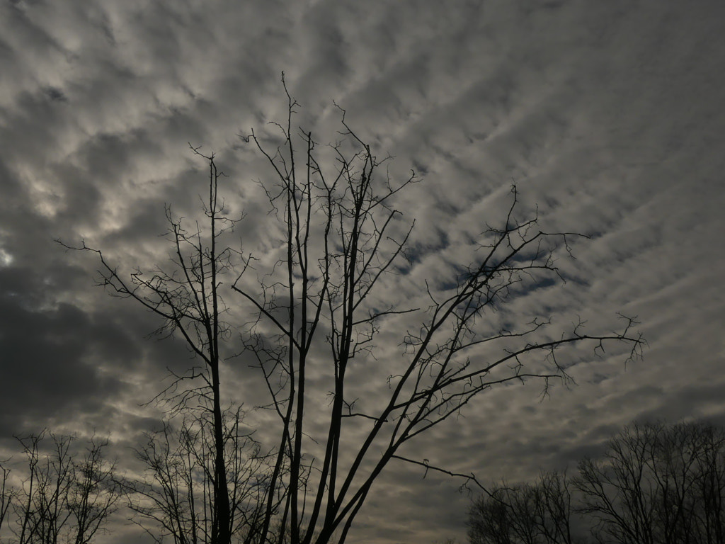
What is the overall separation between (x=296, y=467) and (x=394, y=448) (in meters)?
0.38

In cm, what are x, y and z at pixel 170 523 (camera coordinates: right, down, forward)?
(-250, 328, 673)

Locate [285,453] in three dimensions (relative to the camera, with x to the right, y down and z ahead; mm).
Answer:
(-353, 835, 2375)

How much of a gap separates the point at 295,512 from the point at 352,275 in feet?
3.19

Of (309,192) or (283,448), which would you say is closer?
(283,448)

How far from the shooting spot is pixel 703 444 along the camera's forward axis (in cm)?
2616

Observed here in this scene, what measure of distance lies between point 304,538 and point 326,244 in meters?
1.25

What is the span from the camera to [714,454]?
26.2 m

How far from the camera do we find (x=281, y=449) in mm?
2145

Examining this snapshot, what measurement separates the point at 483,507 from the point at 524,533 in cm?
320

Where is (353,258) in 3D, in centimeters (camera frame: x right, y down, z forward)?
(-4, -6, 226)

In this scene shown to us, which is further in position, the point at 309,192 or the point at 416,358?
the point at 309,192

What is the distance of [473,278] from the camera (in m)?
2.20

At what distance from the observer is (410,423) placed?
198 cm

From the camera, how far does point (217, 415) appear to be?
2.06 metres

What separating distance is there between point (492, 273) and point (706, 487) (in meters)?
31.7

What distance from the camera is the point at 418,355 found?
6.65ft

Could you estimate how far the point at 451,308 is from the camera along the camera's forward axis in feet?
7.22

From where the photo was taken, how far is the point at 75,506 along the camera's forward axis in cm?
1436

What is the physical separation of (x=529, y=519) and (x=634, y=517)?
8248 millimetres
